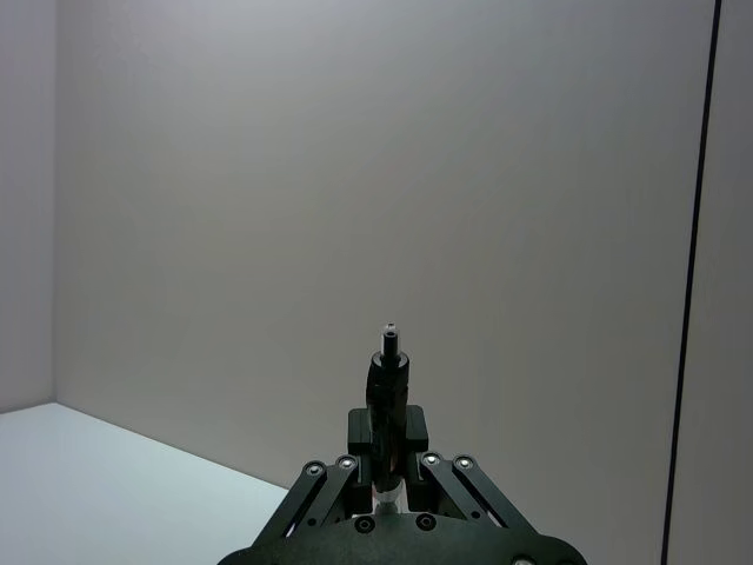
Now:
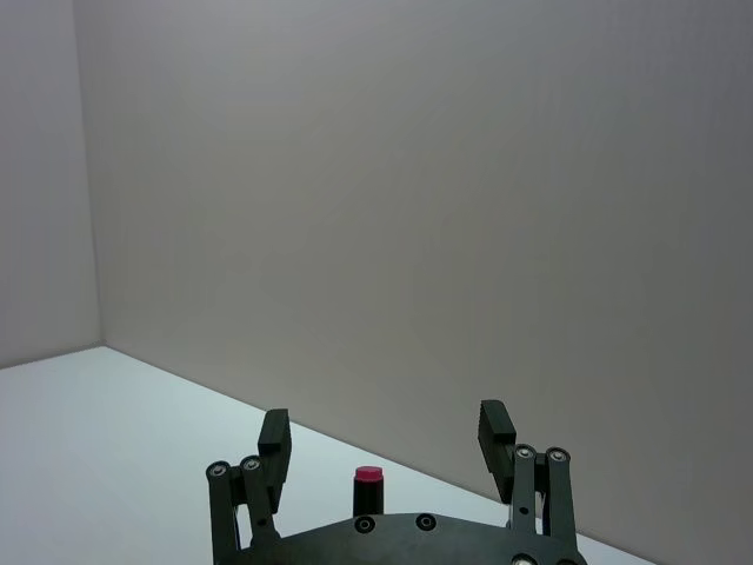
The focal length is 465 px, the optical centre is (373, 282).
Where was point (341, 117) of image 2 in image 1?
[306, 198]
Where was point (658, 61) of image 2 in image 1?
[556, 173]
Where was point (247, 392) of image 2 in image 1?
[207, 448]
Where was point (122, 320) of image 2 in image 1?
[82, 377]
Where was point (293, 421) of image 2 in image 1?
[252, 476]
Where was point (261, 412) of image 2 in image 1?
[221, 467]
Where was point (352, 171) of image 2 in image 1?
[314, 244]
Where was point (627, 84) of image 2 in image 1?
[535, 188]
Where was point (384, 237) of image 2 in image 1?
[341, 302]
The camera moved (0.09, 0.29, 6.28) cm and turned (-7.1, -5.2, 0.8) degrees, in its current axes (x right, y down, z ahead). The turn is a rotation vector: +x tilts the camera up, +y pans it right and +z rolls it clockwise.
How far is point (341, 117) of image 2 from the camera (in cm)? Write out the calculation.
Same point in image 1: (306, 198)
Lens distortion: small
Without the rotation = (306, 198) rotated by (7.1, 5.2, -0.8) degrees = (346, 139)
Shift in y = 139 − 117 = 22 px
Pixels from centre = 139 − 282 = -143 px
Depth = (focal length × move down − pixels from centre × move ahead) / shift = (465 × 0.29 − (-143) × 6.28) / 22 = (134.85 − (-898.04)) / 22 = 1032.89 / 22 = 46.9 cm
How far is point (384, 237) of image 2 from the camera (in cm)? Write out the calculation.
Same point in image 1: (341, 302)
Lens distortion: small
Without the rotation = (341, 302) rotated by (7.1, 5.2, -0.8) degrees = (383, 244)
Shift in y = 244 − 237 = 7 px, too small to triangulate
Estimated depth ≈ 46.7 cm
